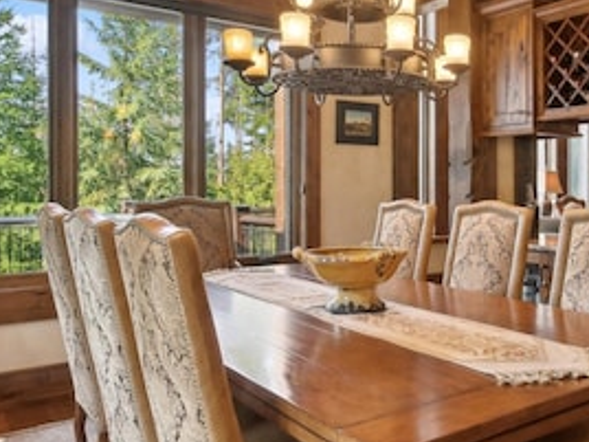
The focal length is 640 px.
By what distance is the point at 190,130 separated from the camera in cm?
442

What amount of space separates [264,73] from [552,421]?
6.04 feet

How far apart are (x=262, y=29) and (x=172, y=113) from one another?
0.91 m

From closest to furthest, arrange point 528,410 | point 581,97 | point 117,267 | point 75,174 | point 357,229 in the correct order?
point 528,410
point 117,267
point 581,97
point 75,174
point 357,229

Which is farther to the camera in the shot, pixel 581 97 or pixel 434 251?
pixel 434 251

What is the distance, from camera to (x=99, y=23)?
4.25 m

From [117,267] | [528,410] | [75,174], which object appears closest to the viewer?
[528,410]

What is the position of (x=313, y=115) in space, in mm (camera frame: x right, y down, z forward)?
(165, -784, 4770)

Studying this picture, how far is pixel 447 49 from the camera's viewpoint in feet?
8.42

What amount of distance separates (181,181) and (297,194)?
0.85 metres

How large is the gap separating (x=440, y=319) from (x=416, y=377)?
574 millimetres

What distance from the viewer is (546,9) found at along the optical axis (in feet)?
11.9

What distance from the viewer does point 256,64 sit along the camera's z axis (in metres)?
2.59

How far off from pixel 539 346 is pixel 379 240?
178 cm

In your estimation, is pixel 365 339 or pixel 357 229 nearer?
pixel 365 339

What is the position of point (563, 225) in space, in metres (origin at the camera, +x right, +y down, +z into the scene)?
(1.05, 0.02, 2.32)

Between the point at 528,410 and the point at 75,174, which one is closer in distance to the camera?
the point at 528,410

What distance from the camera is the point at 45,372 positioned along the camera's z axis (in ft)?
13.3

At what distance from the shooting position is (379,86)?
246 centimetres

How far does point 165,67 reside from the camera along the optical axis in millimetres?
4411

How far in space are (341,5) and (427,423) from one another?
166 cm

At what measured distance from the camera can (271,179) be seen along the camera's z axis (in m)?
4.88

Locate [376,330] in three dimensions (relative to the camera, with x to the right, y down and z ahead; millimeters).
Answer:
(255, 327, 1910)
